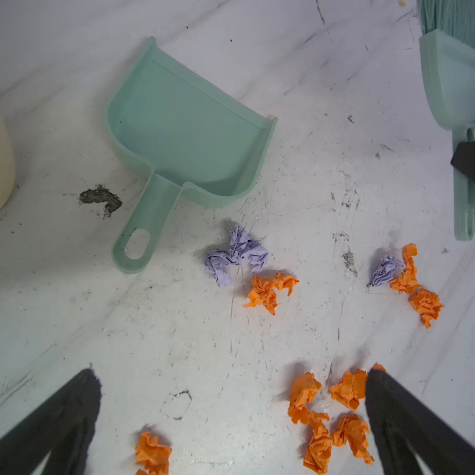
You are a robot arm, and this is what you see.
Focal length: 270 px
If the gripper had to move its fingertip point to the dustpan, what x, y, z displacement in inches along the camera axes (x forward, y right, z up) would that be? [6.6, -1.8, 5.5]
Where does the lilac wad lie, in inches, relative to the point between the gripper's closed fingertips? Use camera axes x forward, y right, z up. [5.9, 0.2, 1.4]
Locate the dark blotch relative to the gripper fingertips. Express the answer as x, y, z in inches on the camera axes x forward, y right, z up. [5.2, -4.4, 3.1]
